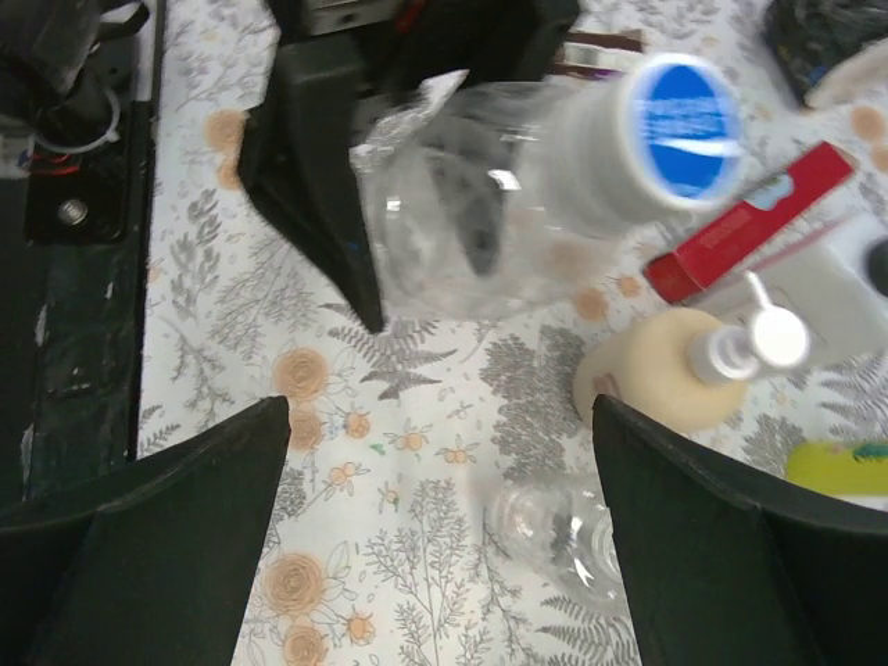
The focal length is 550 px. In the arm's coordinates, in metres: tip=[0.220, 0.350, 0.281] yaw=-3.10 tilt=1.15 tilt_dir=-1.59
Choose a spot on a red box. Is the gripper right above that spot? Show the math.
Red box: pixel (686, 271)
Spot straight below the gripper: (395, 462)
Gap right in the image: about 0.217 m
Gap up in the image: about 0.142 m
Image right, in the arm's axes = (cos(yaw), sin(yaw)) = (cos(-3.10), sin(-3.10)) = (-0.999, -0.042)
Image up, in the arm's axes = (-sin(yaw), cos(yaw)) = (0.042, -0.999)
Move = gap right * image right + gap up * image up = 0.217 * (-0.999, -0.042) + 0.142 * (0.042, -0.999) = (-0.211, -0.151) m
New position = tip + move = (0.220, 0.350) + (-0.211, -0.151) = (0.009, 0.199) m
Length of the move = sqrt((-0.211)^2 + (-0.151)^2) = 0.259 m
Lined up (within 0.02 m)? 0.259 >= 0.02, so no
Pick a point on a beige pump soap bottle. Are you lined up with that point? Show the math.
Beige pump soap bottle: pixel (683, 366)
Spot straight below the gripper: (395, 462)
Gap right in the image: about 0.156 m
Gap up in the image: about 0.048 m
Image right, in the arm's axes = (cos(yaw), sin(yaw)) = (cos(-3.10), sin(-3.10)) = (-0.999, -0.042)
Image up, in the arm's axes = (-sin(yaw), cos(yaw)) = (0.042, -0.999)
Move = gap right * image right + gap up * image up = 0.156 * (-0.999, -0.042) + 0.048 * (0.042, -0.999) = (-0.154, -0.055) m
New position = tip + move = (0.220, 0.350) + (-0.154, -0.055) = (0.066, 0.295) m
Length of the move = sqrt((-0.154)^2 + (-0.055)^2) = 0.164 m
Lined up (within 0.02 m)? 0.164 >= 0.02, so no
